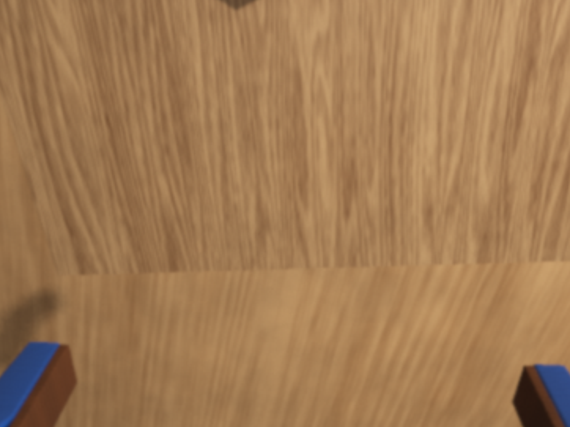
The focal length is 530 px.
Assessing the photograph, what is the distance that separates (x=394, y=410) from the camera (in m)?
0.408

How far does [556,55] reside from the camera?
0.283m

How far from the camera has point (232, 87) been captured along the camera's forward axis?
0.986ft

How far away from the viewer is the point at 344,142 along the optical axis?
12.26 inches

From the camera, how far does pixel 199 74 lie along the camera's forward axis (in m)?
0.298

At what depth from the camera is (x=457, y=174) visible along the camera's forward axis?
0.317 meters

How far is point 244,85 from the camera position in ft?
0.983

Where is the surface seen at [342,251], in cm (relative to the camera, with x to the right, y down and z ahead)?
(3.8, 2.5, 34.5)

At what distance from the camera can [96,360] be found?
1.311 feet

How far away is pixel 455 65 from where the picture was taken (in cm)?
28.8

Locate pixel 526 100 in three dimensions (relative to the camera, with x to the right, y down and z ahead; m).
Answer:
(0.135, -0.063, 0.295)
